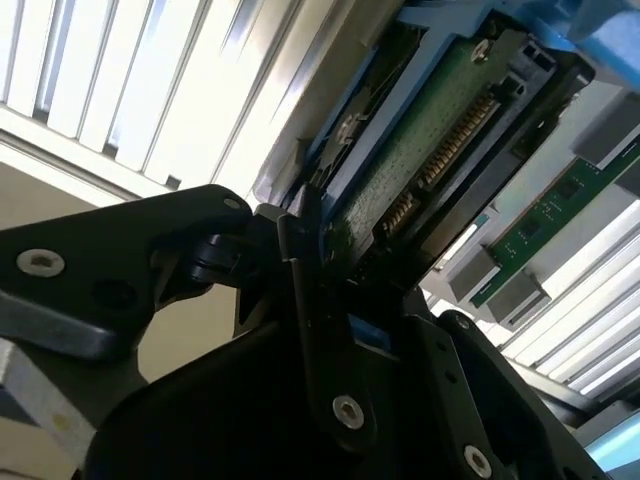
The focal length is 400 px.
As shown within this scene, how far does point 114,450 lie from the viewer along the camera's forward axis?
0.172 ft

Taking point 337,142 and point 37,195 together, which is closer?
point 337,142

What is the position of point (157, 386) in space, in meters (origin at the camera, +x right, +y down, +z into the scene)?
(-0.026, 0.024, 0.064)

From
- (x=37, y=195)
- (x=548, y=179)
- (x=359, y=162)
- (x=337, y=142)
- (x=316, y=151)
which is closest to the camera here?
(x=359, y=162)

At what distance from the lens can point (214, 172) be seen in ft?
0.83

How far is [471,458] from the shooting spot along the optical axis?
0.07m

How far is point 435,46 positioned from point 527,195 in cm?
16.4

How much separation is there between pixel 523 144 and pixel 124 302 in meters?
0.09

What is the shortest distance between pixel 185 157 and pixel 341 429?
0.727 ft

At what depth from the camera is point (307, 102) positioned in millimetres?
204

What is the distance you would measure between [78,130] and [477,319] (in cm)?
30.6

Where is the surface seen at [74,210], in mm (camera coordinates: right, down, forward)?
(-169, -19, 272)

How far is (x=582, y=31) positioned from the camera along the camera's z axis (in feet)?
0.24

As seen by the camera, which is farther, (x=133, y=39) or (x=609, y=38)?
(x=133, y=39)

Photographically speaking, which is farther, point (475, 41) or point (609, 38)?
point (475, 41)

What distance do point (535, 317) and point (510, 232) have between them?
0.307 ft

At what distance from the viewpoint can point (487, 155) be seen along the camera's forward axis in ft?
0.31

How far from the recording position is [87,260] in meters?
0.07

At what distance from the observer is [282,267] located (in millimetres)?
103

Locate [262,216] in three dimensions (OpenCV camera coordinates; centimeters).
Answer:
(-1.7, -0.7, 12.2)

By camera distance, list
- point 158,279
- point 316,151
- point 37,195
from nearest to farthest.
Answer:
point 158,279 < point 316,151 < point 37,195

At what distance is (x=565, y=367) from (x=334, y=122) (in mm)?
297

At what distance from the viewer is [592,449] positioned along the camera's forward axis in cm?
32.5
